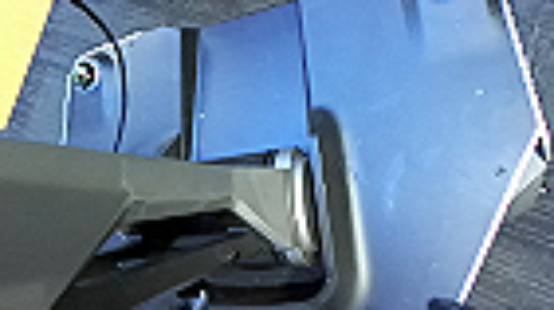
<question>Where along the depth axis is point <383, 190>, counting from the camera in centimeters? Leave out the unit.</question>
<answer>38.6</answer>
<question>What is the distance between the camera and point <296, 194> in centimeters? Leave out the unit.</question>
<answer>37.3</answer>
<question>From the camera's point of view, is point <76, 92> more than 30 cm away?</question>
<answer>yep</answer>
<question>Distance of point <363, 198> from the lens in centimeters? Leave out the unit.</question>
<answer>39.0</answer>
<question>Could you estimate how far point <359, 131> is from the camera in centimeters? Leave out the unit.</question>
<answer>41.0</answer>
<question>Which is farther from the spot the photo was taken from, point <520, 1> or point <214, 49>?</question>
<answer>point <520, 1></answer>
